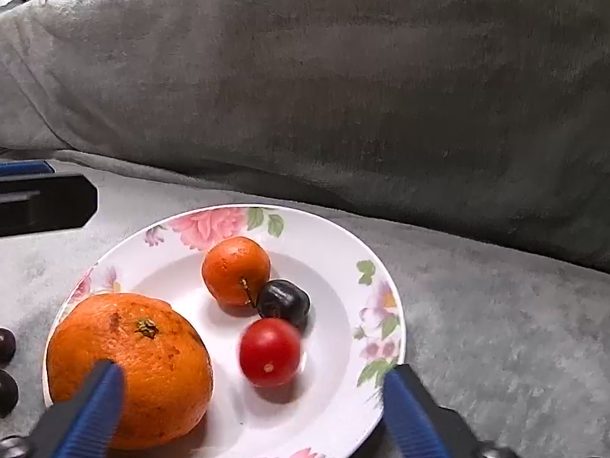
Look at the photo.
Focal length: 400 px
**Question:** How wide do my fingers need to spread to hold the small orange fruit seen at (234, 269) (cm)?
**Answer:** Approximately 3.4 cm.

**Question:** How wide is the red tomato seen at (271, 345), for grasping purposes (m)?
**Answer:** Approximately 0.027 m.

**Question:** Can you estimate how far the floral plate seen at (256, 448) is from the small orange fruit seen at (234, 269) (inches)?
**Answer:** Approximately 3.6 in.

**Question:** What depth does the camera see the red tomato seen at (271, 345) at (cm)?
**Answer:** Approximately 17.1 cm.

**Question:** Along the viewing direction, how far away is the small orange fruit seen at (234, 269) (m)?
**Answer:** Approximately 0.209 m.

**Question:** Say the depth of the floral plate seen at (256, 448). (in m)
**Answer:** Approximately 0.155 m.

